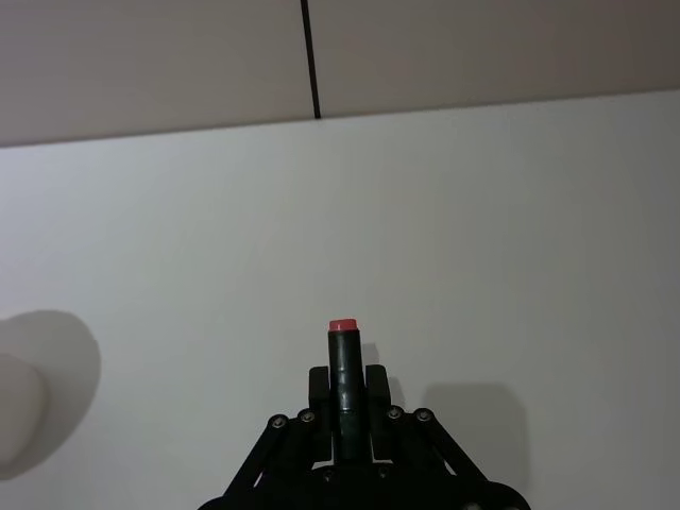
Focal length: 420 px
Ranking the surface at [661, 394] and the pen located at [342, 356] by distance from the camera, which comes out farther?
The surface at [661, 394]

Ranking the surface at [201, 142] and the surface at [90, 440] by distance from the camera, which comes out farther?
The surface at [201, 142]

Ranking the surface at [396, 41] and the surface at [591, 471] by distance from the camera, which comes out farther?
The surface at [396, 41]

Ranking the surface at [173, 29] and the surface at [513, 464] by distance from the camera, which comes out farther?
The surface at [173, 29]

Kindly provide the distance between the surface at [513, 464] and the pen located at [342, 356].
12.4 cm

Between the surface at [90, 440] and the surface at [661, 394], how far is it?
30.4 cm

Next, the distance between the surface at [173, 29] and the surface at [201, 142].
7.5 cm

